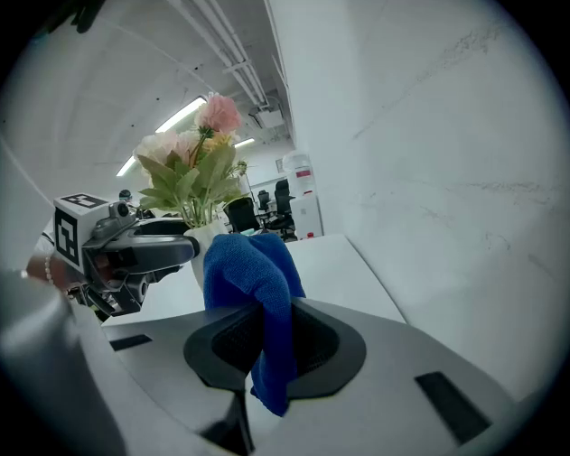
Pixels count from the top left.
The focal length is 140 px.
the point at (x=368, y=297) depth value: 0.238 metres
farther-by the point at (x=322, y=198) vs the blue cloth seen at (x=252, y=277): 0.988 metres
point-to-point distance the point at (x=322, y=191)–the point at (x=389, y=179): 0.818 metres
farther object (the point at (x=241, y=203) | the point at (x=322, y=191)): the point at (x=241, y=203)
